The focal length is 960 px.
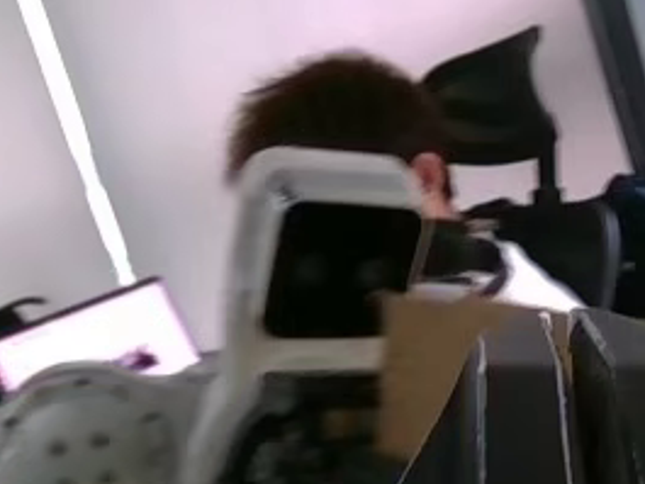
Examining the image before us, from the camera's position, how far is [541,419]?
0.071 m

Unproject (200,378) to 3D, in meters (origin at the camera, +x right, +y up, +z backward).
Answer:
(-0.038, -0.044, -0.313)

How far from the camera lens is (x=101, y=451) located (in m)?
0.295

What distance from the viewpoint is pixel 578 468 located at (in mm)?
69

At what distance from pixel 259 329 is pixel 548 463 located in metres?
0.181

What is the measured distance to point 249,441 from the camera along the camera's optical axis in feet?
0.805

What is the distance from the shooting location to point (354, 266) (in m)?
0.246

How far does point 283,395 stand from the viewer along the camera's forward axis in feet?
0.803

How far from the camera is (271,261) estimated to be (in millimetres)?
238

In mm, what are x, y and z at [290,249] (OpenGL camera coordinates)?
(-7, -2, -238)

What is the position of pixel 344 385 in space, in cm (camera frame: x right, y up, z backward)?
(0.6, -3.7, -24.2)

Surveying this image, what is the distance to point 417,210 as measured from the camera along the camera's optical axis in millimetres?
246

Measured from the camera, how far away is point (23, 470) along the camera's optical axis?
0.949 ft
